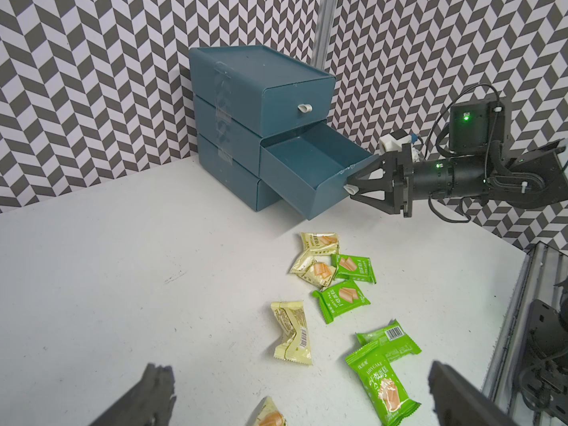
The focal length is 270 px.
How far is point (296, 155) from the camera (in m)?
0.577
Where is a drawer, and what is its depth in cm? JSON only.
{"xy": [255, 84], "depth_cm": 42.3}
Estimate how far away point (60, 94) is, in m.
0.438
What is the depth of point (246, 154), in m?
0.493
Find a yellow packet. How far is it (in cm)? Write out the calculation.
Position in the image: (322, 243)
Edges: (303, 244), (338, 244)
Span in the image = 338 − 303 = 35 px
True span ≈ 6.5 cm
Distance from the camera = focal length × true span ÷ span in the image = 270 × 6.5 ÷ 35 = 50.1 cm
